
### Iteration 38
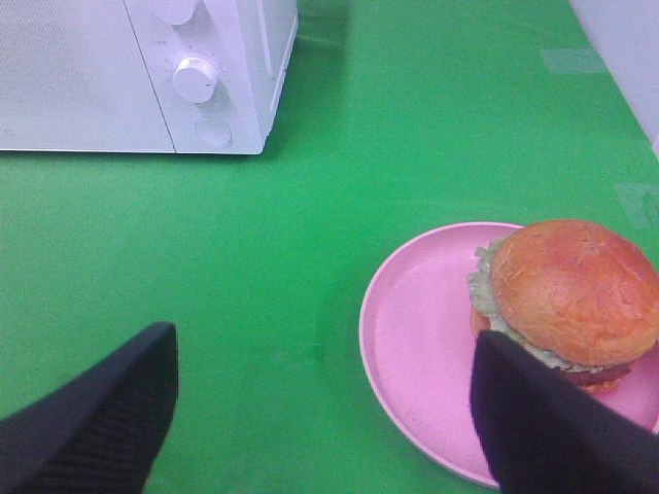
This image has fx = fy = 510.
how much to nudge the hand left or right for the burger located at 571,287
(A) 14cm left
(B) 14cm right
(B) 14cm right
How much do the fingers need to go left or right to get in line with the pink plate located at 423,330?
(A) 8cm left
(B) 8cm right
(B) 8cm right

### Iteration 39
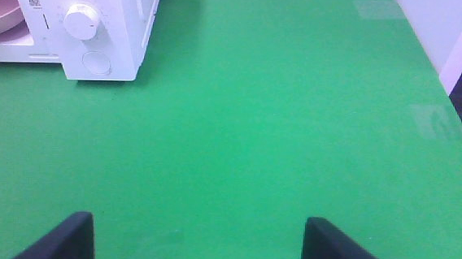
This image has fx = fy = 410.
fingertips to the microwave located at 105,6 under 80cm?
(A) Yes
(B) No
(A) Yes

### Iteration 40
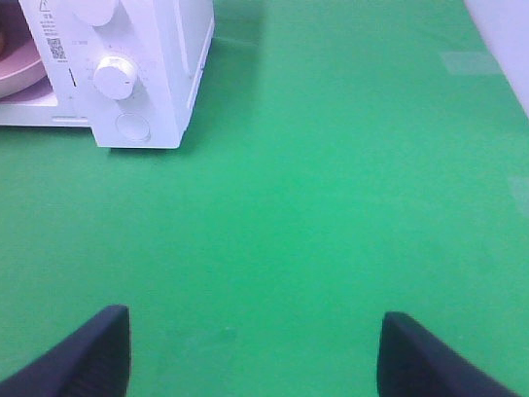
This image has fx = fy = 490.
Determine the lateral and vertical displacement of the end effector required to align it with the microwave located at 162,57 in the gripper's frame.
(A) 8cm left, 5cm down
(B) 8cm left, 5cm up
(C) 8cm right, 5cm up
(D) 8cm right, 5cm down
(B) 8cm left, 5cm up

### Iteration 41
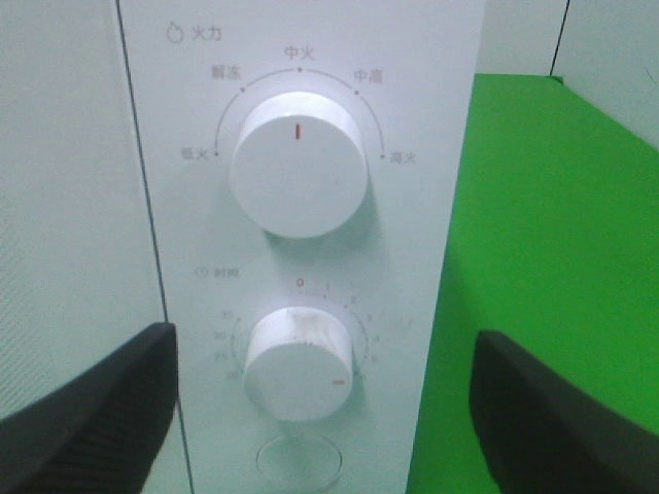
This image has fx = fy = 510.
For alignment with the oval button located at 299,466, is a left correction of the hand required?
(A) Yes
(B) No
(A) Yes

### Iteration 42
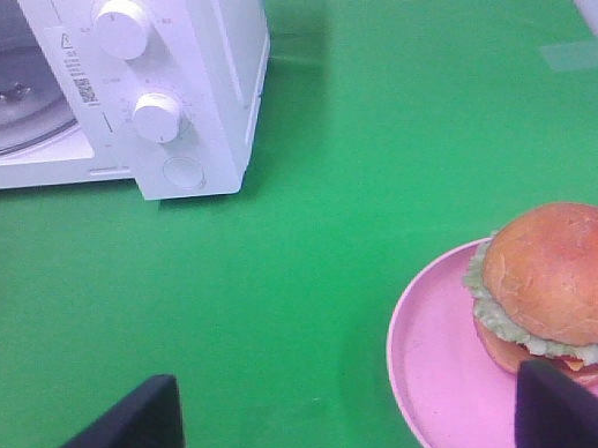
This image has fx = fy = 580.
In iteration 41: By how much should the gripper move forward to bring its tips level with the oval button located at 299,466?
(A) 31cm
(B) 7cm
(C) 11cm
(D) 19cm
(B) 7cm
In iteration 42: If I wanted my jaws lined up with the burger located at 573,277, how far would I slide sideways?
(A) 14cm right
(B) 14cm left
(A) 14cm right
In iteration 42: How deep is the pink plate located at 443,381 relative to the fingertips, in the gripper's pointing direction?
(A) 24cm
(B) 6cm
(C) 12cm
(A) 24cm
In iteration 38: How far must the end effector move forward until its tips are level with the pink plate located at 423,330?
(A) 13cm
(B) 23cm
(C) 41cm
(B) 23cm
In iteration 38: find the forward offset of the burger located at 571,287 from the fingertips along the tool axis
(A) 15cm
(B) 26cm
(A) 15cm
